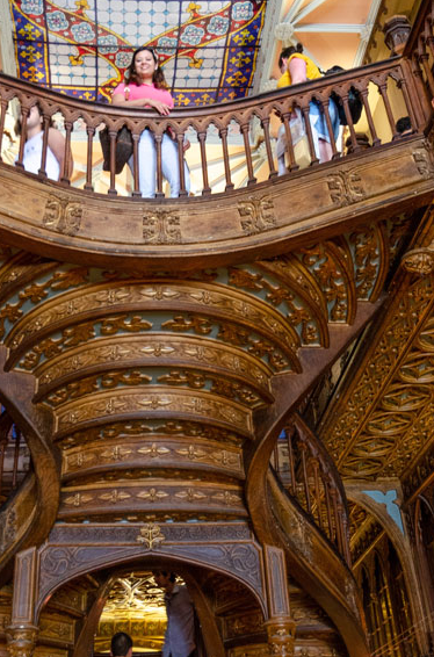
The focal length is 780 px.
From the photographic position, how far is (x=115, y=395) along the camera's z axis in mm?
4953

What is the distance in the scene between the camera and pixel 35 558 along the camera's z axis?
17.1 ft

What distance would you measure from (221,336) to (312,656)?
2449 millimetres

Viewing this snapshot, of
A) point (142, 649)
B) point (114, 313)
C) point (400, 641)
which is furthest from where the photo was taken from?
point (142, 649)

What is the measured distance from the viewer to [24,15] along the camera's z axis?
855 cm

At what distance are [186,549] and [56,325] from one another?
6.13ft

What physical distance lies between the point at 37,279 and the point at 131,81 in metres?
2.03

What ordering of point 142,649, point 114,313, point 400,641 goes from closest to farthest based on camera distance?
point 114,313 → point 400,641 → point 142,649

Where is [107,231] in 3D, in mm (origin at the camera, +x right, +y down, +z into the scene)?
(-626, -552, 4404)

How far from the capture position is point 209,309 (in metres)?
4.67

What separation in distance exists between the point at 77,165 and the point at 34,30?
2623mm

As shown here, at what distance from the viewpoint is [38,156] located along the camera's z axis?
5.21 m

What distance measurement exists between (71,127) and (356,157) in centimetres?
169

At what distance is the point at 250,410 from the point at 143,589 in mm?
6114

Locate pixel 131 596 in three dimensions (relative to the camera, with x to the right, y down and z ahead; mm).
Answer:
(-1164, 3623, 10594)

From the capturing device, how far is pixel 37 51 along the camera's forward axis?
8961 millimetres

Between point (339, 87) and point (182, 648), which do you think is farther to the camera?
point (182, 648)

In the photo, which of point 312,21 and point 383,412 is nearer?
point 383,412

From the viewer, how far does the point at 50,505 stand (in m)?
5.06

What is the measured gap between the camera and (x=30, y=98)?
4651 millimetres

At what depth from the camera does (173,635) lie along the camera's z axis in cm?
670

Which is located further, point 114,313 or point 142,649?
point 142,649

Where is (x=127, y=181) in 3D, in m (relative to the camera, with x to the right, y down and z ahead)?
(-1.21, -1.97, 10.40)
